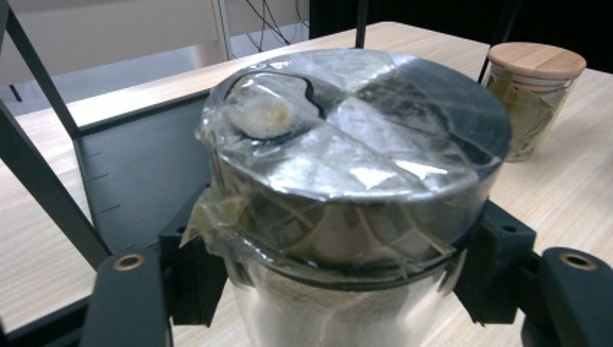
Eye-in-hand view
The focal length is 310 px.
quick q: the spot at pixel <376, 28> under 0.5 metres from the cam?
no

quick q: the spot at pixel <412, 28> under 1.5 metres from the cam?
yes

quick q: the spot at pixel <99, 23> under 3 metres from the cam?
yes

